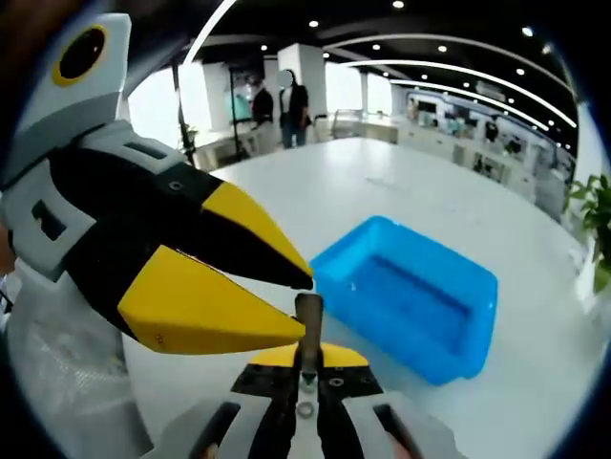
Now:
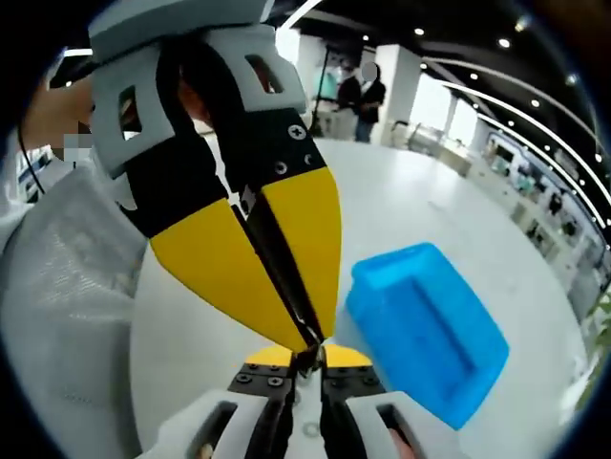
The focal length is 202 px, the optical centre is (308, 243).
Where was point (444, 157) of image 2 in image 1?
[370, 132]
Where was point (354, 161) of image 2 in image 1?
[284, 169]
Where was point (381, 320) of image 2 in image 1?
[354, 305]
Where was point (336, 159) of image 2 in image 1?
[265, 174]
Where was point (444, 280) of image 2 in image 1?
[404, 243]
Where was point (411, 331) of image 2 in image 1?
[392, 302]
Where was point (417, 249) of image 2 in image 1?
[366, 225]
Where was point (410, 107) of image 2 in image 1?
[325, 98]
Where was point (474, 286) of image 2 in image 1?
[439, 236]
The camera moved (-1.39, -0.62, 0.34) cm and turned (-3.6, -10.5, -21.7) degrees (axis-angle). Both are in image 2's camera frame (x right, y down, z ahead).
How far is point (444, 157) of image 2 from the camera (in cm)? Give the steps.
In image 1: (370, 132)
Lens distortion: too large to triangulate
Depth ≈ 238.0 cm
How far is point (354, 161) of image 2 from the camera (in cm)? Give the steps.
In image 1: (284, 169)
Lens distortion: too large to triangulate
Depth ≈ 54.1 cm
